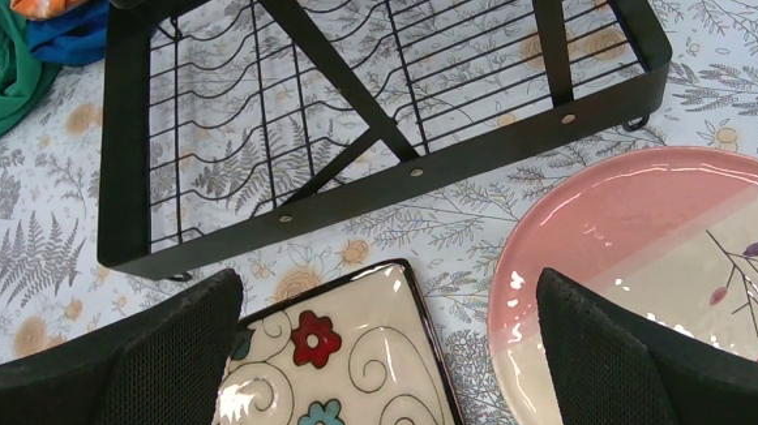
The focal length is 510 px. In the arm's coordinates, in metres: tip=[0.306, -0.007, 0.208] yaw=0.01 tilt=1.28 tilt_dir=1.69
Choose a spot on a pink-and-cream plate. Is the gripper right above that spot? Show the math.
Pink-and-cream plate: pixel (666, 261)
Spot straight below the gripper: (498, 355)
Offset right in the picture ~ 0.101 m
Offset up in the picture ~ 0.049 m
Picture right, in the arm's axes = (cos(yaw), sin(yaw)) = (cos(0.01), sin(0.01)) = (1.000, 0.010)
Picture up, in the arm's axes = (-sin(yaw), cos(yaw)) = (-0.010, 1.000)
Move = offset right * picture right + offset up * picture up = 0.101 * (1.000, 0.010) + 0.049 * (-0.010, 1.000) = (0.101, 0.050) m
Target = tip + move = (0.306, -0.007) + (0.101, 0.050) = (0.407, 0.043) m
Length of the move = sqrt(0.101**2 + 0.050**2) = 0.113 m
Lined up (within 0.02 m)? 0.113 >= 0.02, so no
